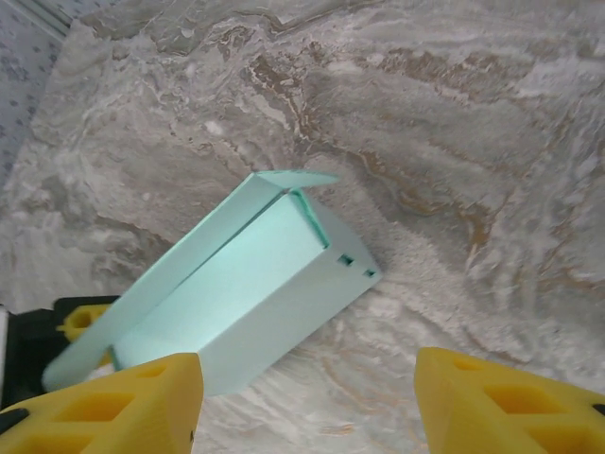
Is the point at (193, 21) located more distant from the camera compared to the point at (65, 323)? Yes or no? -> yes
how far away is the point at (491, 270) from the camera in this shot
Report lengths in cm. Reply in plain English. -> I'd say 24.6cm.
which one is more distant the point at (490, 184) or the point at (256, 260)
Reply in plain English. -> Farther: the point at (490, 184)
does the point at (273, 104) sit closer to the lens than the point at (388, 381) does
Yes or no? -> no
